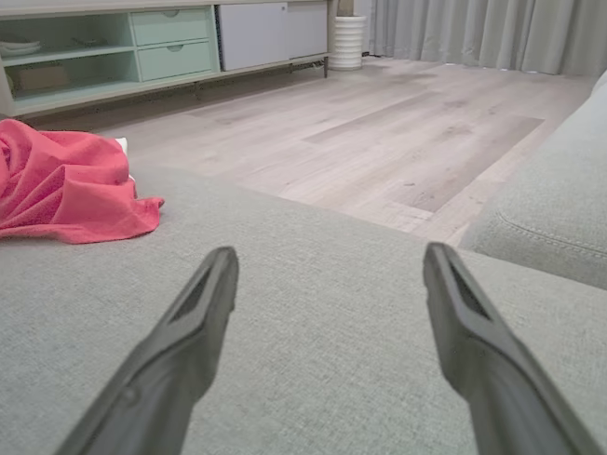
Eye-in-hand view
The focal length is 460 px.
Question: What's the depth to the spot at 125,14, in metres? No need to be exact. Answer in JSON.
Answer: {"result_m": 2.0}

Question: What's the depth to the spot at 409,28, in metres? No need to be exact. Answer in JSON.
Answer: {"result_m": 3.7}

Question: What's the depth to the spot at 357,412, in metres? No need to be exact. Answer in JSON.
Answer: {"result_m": 0.2}

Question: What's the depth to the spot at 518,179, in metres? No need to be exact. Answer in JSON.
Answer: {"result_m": 0.6}

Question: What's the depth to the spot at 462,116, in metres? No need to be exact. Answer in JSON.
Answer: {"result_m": 2.2}

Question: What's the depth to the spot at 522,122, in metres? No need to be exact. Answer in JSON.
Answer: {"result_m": 2.0}

